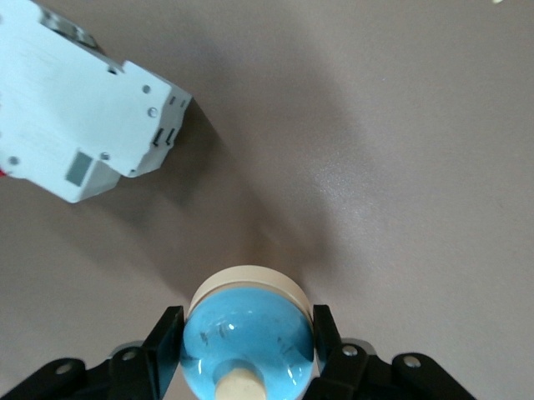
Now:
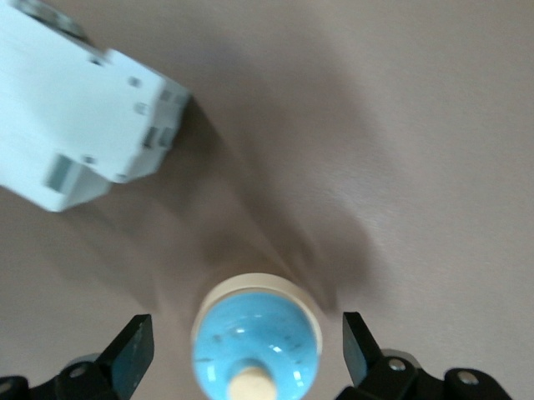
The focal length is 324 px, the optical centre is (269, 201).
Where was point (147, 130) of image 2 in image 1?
[156, 131]
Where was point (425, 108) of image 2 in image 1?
[401, 112]
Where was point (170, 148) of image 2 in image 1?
[174, 147]
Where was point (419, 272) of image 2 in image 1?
[397, 258]
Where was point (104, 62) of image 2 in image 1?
[119, 72]
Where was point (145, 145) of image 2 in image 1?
[154, 144]
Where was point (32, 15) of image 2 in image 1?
[56, 30]
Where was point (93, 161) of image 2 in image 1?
[109, 158]
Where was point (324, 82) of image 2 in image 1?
[311, 88]
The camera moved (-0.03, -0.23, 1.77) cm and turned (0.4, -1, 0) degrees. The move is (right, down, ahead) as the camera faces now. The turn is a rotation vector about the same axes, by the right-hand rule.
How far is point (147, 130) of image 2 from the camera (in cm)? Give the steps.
In image 1: (156, 131)
Lens distortion: small
Without the rotation = (156, 131) rotated by (-0.4, 1, 0) degrees = (162, 134)
Disparity in x = 162 − 147 = 15 px
Pixels from centre = 162 − 269 = -107 px
Depth = (focal length × move right − pixels from centre × move ahead) / disparity = (324 × (-0.03) − (-107) × 1.77) / 15 = (-9.72 − (-189.39)) / 15 = 179.67 / 15 = 12.0 cm
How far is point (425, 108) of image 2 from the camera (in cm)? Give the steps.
In image 1: (401, 112)
Lens distortion: small
Without the rotation = (401, 112) rotated by (-0.4, 1, 0) degrees = (407, 114)
Disparity in x = 407 − 425 = -18 px
Pixels from centre = 407 − 269 = 138 px
Depth = (focal length × move right − pixels from centre × move ahead) / disparity = (324 × (-0.03) − 138 × 1.77) / (-18) = (-9.72 − 244.26) / (-18) = -253.98 / (-18) = 14.1 cm
